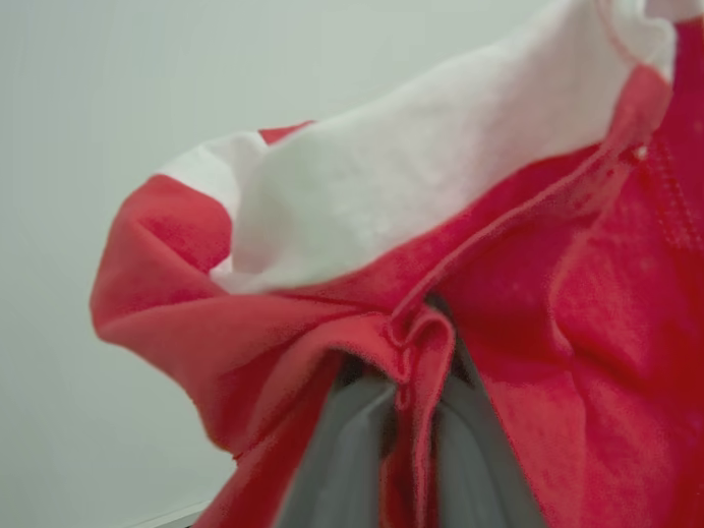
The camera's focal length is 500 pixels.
### What is the distance between the camera and the spot at 152,520?
0.717 m

### Please tell me whether the spot at 33,89 or the spot at 356,5 is farther from the camera.
the spot at 356,5

### I'd like the distance from the camera to the spot at 64,445.
0.622 m

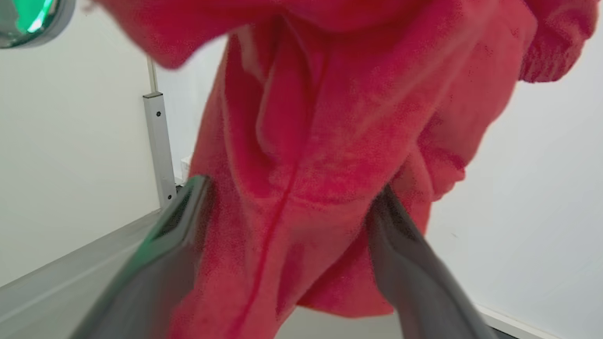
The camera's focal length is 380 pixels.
### What is the distance between the camera and the spot at 145,160?
0.865 m

### I'd like the distance from the camera to the spot at 1,163.
0.551 m

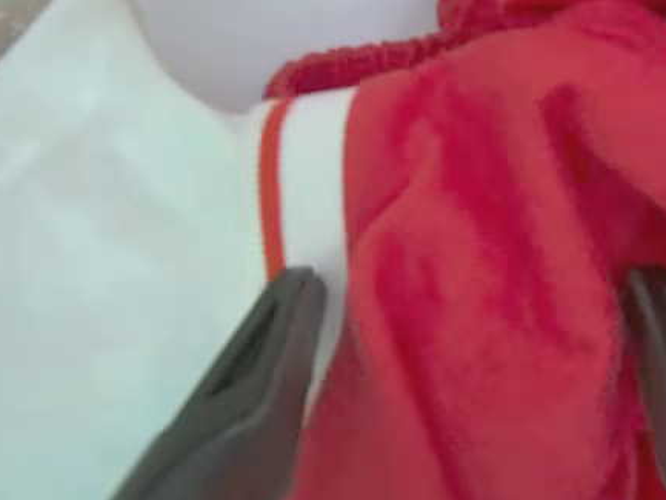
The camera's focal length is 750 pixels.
### What is the distance between the camera and the spot at 17,80?
0.157 m

### I'd like the distance from the camera to the spot at 217,45.
0.162 m

